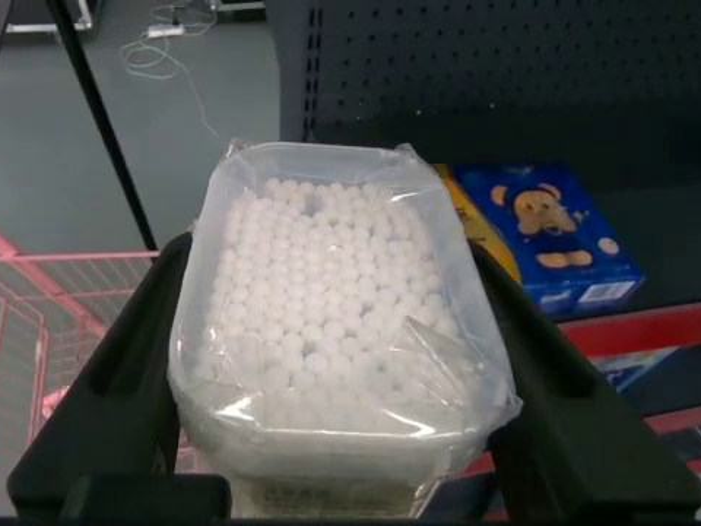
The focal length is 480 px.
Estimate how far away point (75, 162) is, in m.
1.859
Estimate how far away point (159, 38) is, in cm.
231.0
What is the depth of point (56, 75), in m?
2.138
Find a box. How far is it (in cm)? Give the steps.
Position in the image: (554, 246)
Edge pixels: (480, 165), (620, 304)
Span in pixels = √((620 − 480)² + (304 − 165)²) = 197 px
True span ≈ 16.7 cm
Depth = focal length × true span ÷ span in pixels = 480 × 16.7 ÷ 197 = 40.7 cm
